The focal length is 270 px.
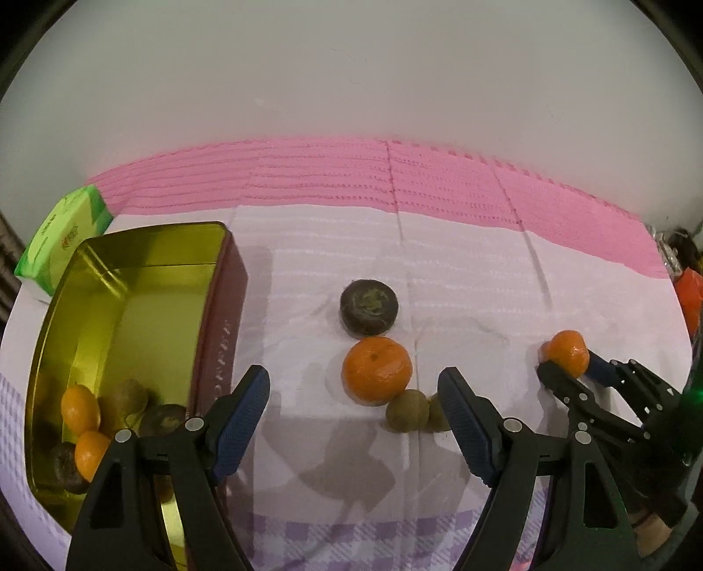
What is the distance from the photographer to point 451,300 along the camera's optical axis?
198 millimetres

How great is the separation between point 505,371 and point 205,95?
443mm

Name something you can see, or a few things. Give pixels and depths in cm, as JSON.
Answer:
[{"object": "tin", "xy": [132, 281], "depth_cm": 18.3}, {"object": "loose fruits", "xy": [377, 371], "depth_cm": 13.8}]

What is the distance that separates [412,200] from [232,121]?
26.2 cm

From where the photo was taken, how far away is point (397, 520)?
4.61 inches

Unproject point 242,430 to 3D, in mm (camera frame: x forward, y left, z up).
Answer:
(80, 38, -46)

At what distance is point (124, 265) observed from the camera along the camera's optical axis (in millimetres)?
184

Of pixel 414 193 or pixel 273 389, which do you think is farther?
pixel 414 193

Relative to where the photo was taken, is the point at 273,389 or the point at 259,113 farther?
the point at 259,113

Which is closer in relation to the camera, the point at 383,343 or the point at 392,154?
the point at 383,343

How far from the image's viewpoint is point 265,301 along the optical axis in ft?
0.616

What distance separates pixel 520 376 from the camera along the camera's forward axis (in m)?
0.169

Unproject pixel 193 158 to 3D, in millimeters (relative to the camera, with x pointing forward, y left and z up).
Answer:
(284, 216, 188)

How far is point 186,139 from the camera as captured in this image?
0.288 metres

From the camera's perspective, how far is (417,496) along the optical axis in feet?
0.413

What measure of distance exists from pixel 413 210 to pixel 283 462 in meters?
0.235

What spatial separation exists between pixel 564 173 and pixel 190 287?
0.536 metres

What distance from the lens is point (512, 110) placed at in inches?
9.80
